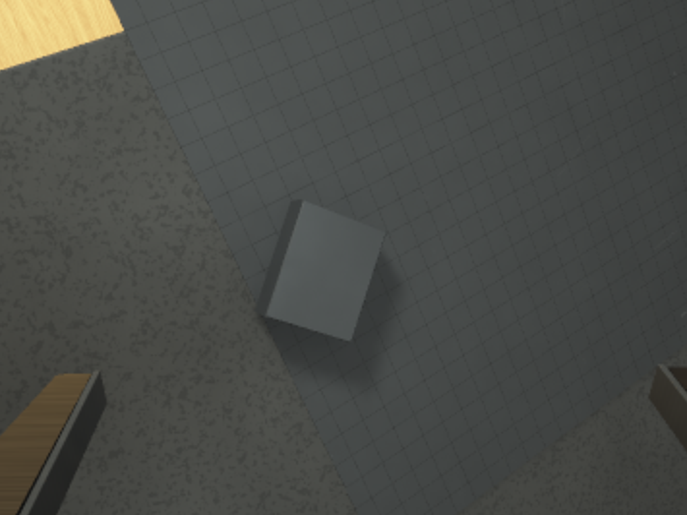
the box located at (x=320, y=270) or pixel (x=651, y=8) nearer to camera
box located at (x=320, y=270)
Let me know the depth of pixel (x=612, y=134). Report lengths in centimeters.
49.3
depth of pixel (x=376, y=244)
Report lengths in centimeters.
38.9
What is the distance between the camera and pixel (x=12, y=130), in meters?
0.327
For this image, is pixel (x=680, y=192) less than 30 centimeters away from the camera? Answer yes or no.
no
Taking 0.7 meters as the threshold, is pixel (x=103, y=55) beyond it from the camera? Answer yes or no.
no
